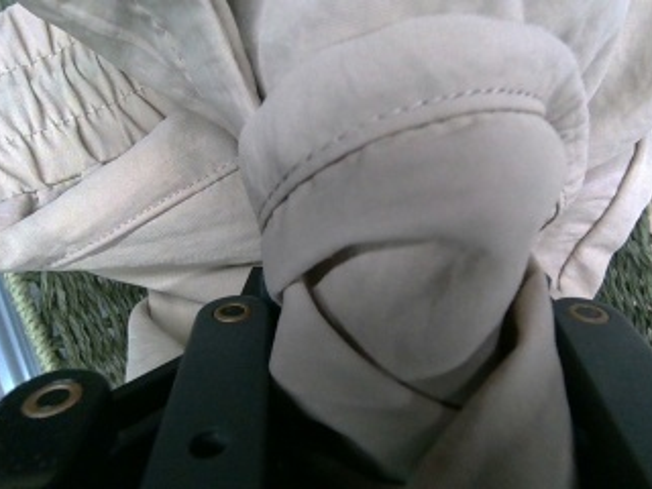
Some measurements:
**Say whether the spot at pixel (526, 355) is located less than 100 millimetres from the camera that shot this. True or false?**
true

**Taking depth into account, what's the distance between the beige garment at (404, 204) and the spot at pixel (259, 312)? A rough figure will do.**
I get 33 millimetres.

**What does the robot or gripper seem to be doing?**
Gripping and handling fabric.

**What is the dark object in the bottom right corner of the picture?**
It is part of the black gripper, with a brass-coloured ring on it.

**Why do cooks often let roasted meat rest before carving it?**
Resting helps the meat hold on to its juices when it is cut.

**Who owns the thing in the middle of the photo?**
Can't tell from the photo.

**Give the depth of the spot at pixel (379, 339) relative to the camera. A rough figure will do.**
Around 68 millimetres.

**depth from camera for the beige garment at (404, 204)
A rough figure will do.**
The camera is 64 millimetres from the beige garment at (404, 204).

